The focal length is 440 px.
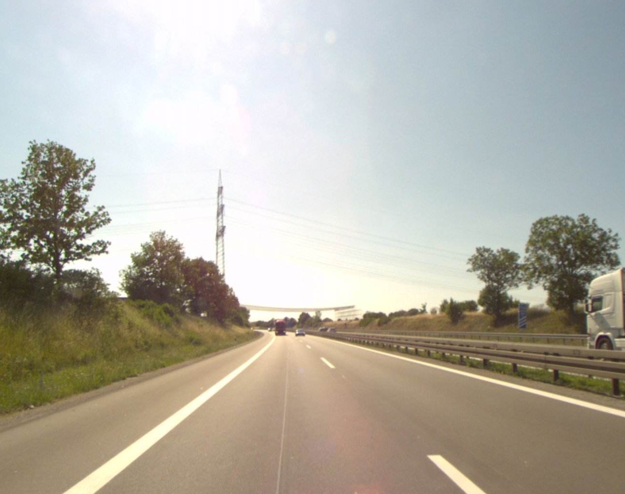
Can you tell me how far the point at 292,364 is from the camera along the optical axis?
19.2 meters

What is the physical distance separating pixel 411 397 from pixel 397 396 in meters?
0.35

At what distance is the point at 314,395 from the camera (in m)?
10.3

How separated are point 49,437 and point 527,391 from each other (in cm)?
1001

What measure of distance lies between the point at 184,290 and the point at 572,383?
177 ft

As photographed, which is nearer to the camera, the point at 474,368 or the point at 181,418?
the point at 181,418

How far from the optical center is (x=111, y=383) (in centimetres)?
1377

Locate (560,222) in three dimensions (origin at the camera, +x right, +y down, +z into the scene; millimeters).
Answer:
(21168, -1708, 39894)

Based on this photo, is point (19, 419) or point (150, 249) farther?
point (150, 249)

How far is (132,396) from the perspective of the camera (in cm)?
1106

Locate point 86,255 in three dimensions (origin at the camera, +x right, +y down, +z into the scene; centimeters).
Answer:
(-1381, 58, 2636)

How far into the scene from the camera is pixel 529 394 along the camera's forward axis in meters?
9.67

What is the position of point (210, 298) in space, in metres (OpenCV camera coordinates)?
(-17.09, 8.66, 71.47)

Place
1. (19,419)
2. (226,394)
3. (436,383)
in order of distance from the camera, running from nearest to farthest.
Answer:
(19,419) < (226,394) < (436,383)

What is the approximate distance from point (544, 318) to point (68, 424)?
1731 inches

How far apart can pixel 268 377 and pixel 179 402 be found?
16.1ft

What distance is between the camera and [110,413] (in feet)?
28.2

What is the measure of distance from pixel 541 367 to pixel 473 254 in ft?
153

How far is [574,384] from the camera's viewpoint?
10.5 m

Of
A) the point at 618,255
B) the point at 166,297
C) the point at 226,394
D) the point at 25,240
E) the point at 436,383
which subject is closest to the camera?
the point at 226,394

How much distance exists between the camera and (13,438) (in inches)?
262

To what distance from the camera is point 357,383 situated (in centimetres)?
1231
